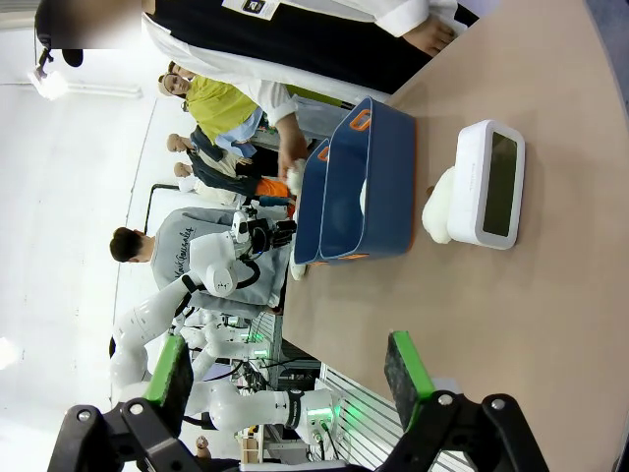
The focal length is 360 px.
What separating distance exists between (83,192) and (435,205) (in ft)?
17.449

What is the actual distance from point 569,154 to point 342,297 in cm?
59.5

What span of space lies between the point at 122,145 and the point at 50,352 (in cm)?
324.4

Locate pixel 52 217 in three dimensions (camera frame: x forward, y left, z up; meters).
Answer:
(4.147, 3.796, 0.360)

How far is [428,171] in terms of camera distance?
550mm

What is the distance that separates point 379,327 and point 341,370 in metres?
0.183

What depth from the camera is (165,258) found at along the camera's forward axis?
5.234ft

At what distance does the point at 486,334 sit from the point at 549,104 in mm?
281

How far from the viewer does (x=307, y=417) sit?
1.046 m

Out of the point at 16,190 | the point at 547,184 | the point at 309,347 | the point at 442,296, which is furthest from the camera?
the point at 16,190

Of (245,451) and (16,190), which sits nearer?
(245,451)

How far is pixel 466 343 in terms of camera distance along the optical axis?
0.412 meters

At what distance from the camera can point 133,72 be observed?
4.332m

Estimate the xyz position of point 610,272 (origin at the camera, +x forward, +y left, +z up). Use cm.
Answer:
(23.9, -26.4, -2.7)

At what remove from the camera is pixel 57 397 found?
3869mm

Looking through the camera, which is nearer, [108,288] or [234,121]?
[234,121]

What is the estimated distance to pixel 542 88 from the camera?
13.00 inches

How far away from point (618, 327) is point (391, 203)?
0.386 m

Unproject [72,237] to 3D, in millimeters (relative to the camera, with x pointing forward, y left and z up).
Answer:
(4248, 3464, 76)

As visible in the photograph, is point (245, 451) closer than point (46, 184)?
Yes

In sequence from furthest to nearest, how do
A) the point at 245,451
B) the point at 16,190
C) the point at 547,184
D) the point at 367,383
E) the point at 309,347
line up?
the point at 16,190 → the point at 245,451 → the point at 309,347 → the point at 367,383 → the point at 547,184

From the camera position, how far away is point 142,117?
476.8 cm

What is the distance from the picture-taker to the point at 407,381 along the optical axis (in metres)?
0.110
